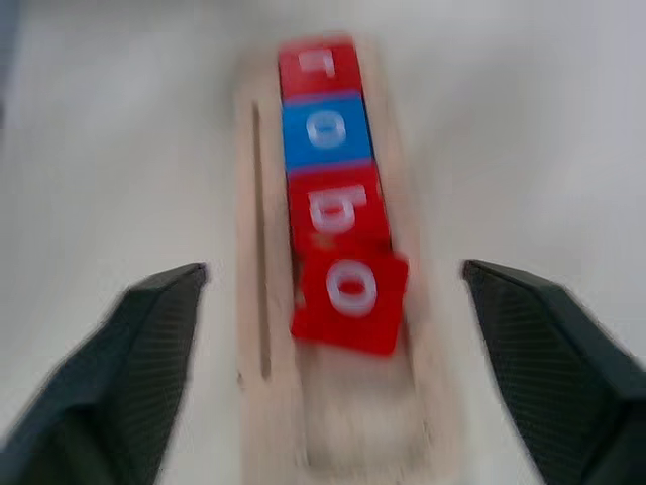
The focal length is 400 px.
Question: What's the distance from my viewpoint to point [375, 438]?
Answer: 11.4 cm or so.

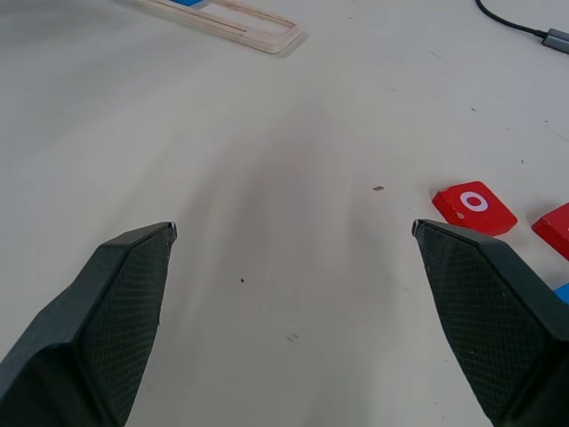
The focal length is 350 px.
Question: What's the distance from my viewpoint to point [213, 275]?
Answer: 15.3 cm or so.

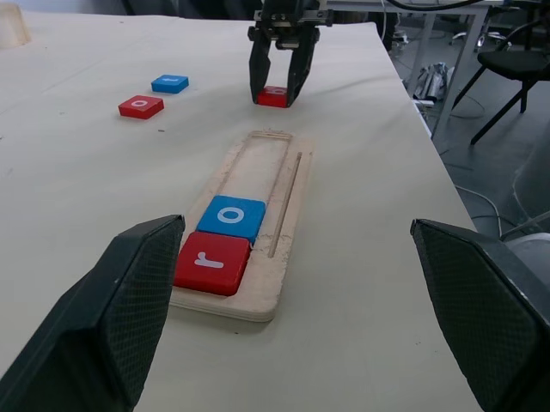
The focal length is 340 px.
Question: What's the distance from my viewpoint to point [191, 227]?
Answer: 17.3 cm or so.

